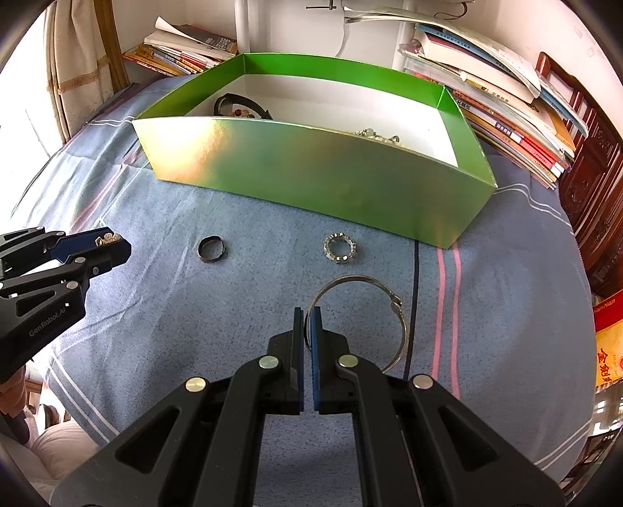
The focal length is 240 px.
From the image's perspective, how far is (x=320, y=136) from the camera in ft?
0.403

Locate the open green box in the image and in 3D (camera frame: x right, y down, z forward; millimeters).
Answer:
(312,176), at (3, -50, 151)

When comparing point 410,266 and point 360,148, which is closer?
point 360,148

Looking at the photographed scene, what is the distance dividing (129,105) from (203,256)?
1.561 feet

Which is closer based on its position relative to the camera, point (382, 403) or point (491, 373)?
point (382, 403)

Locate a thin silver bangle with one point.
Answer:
(393, 297)

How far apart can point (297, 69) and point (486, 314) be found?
0.343 metres

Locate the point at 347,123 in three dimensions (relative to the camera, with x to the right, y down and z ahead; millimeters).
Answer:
(48, -156, 257)

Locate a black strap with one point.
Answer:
[241,102]

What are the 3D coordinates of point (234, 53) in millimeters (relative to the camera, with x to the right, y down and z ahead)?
(-162, -441, 373)

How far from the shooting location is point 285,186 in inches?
6.54

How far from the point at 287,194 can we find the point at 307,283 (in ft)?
0.220

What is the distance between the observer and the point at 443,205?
136 millimetres

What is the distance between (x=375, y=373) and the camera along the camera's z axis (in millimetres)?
69

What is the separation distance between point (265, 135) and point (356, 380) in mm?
135

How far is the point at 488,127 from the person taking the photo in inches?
9.88

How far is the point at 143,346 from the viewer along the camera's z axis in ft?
0.406

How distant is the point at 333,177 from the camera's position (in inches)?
5.77

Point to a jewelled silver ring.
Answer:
[340,248]

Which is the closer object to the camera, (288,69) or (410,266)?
(410,266)

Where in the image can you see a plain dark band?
(211, 250)

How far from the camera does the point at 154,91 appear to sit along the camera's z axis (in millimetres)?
355
